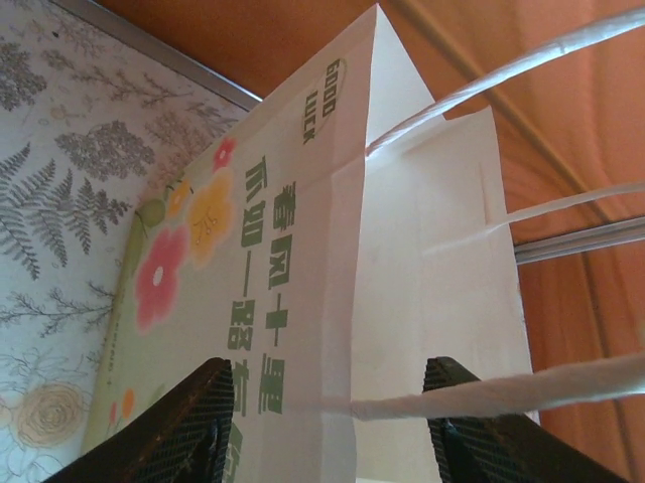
[request] Work out which of the spot at pixel (72,195) and the spot at pixel (358,89) is closer to the camera.
A: the spot at pixel (72,195)
B: the spot at pixel (358,89)
[reply] B
[request] Depth check: which is nearer the camera, the spot at pixel (564,87) or the spot at pixel (297,104)?
A: the spot at pixel (297,104)
B: the spot at pixel (564,87)
[reply] A
[request] So how far away from us is the spot at pixel (456,181) in this picture?
A: 34 cm
B: 20 cm
[reply] B
[request] depth from camera for the spot at pixel (558,189)
A: 69 cm
B: 39 cm
[reply] A
